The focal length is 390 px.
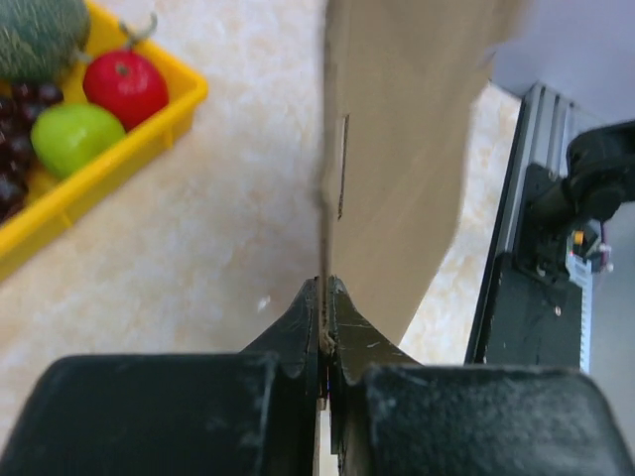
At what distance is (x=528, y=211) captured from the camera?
51.9cm

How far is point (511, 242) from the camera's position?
49.2 centimetres

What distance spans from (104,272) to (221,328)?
0.114 meters

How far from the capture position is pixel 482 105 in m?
0.618

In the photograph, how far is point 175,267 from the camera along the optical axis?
35.9 centimetres

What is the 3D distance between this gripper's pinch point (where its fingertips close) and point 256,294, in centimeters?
23.3

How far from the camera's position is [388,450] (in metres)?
0.030

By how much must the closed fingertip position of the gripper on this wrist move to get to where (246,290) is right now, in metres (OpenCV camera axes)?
(-0.073, 0.030, 0.220)

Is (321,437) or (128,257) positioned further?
(128,257)

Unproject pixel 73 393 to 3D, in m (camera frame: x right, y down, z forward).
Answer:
(-0.021, 0.013, 0.032)

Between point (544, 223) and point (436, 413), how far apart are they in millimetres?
545

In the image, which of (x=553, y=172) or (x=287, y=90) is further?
(x=553, y=172)

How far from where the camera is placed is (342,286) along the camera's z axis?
0.137 meters

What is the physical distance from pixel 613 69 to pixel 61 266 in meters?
0.824

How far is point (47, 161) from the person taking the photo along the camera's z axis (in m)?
0.318

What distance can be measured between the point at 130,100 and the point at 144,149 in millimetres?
45

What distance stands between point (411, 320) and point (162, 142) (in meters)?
0.314

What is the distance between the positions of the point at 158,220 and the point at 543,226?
46.5cm

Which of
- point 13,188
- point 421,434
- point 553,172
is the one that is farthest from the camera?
point 553,172

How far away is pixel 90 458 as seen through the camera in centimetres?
2.9

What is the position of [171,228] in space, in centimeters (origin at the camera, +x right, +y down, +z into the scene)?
(-14.7, -1.0, 37.5)

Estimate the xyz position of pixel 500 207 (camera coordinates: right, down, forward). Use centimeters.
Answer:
(24.1, -4.2, 52.2)

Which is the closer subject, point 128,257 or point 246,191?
point 128,257

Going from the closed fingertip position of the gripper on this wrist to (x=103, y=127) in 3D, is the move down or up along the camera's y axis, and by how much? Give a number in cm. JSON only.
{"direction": "up", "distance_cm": 11.6}

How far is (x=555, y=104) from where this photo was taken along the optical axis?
677mm

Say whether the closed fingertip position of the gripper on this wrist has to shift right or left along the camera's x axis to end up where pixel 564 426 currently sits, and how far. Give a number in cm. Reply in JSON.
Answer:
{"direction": "right", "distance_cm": 1.8}

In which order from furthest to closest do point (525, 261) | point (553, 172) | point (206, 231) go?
point (553, 172)
point (525, 261)
point (206, 231)
